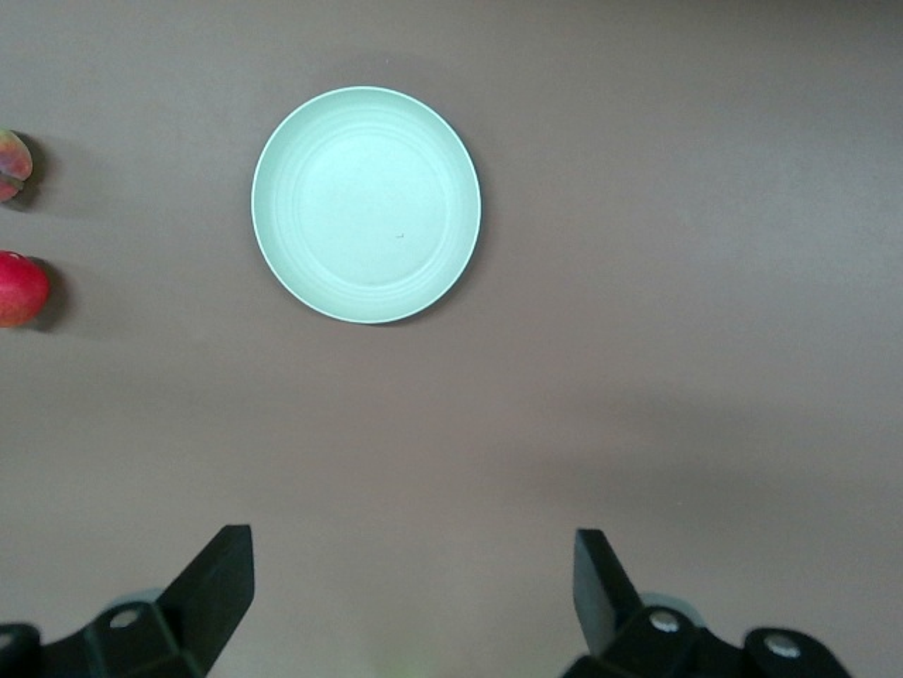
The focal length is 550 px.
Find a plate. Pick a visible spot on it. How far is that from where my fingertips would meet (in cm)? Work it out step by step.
Where the fingertips would meet: at (419, 540), depth ~ 16.4 cm
Plate: at (364, 194), depth ~ 55.6 cm
Ahead = object depth - fingertip depth = 55.6 - 16.4 = 39.2 cm
Right of the fingertips ~ -8.1 cm
Down from the fingertips ~ -20.9 cm
Straight-line distance = sqrt(ahead**2 + right**2 + down**2) = sqrt(39.2**2 + (-8.1)**2 + (-20.9)**2) = 45.2 cm
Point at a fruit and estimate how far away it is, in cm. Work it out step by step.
Pixel: (23, 281)
Opposite edges: (24, 257), (24, 322)
Apparent size = 322 - 257 = 65 px
Real size ~ 6.7 cm
Distance from the camera = focal length * real size / apparent size = 550 * 6.7 / 65 = 56.7 cm
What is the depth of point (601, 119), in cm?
53.6
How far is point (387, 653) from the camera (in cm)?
65.4
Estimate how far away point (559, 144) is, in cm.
54.2
